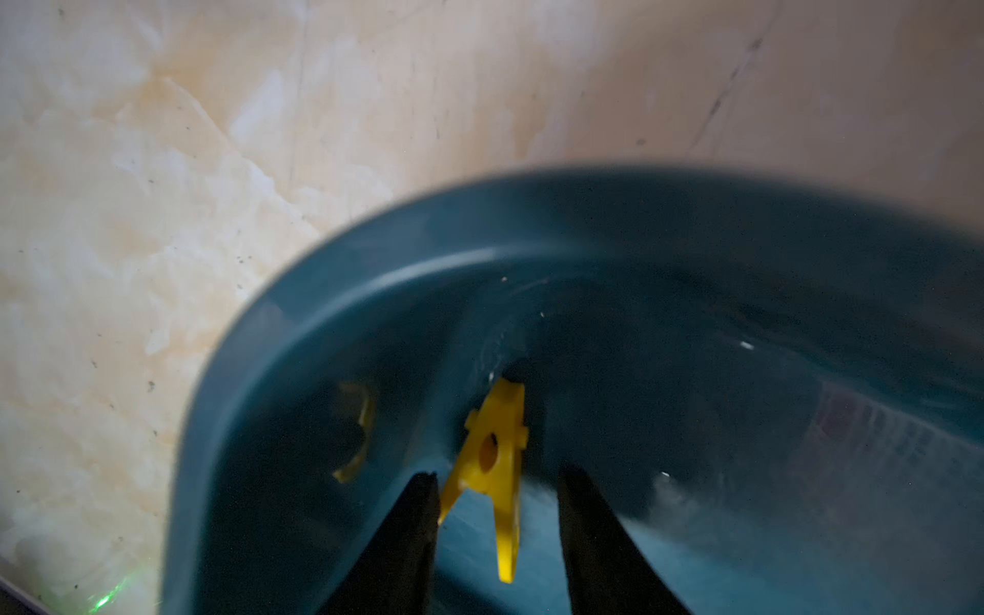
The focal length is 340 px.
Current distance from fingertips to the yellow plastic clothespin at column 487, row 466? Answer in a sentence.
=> It measures 1.1cm.
